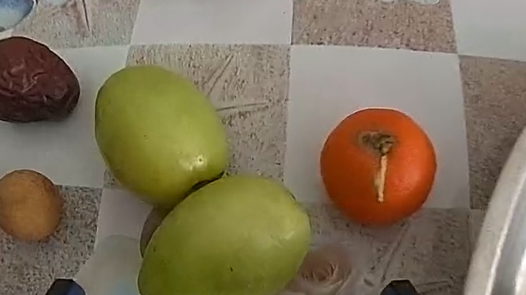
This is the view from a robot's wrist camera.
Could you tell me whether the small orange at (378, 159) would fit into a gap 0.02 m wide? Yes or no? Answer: no
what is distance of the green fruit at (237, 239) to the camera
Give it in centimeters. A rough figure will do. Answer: Estimated at 12 cm.
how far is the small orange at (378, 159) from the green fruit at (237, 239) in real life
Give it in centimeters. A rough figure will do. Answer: About 4 cm.
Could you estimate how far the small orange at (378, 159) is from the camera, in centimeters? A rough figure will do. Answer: Estimated at 13 cm.
